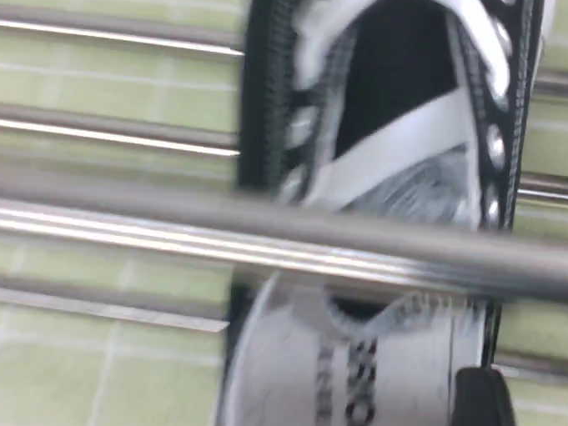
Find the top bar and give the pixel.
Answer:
[80,215]

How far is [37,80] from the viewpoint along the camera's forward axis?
0.37 m

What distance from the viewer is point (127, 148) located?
1.156 feet

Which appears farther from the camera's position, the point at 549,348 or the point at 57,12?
the point at 57,12

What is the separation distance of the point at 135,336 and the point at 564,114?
206mm

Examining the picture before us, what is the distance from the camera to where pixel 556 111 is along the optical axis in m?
0.32

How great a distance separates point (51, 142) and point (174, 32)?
0.07 metres

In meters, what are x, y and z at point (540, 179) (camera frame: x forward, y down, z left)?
(0.310, -0.014, -0.108)

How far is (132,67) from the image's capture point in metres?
0.36

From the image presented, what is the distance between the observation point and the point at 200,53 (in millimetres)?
357

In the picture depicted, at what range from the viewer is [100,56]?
0.37 meters

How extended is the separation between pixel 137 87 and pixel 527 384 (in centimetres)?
21.7

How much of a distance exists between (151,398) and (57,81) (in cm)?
15.2

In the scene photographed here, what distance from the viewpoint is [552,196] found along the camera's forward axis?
1.009ft

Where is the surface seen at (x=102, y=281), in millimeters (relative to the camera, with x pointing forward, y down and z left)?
(340, 30, 78)

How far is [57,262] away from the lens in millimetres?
346
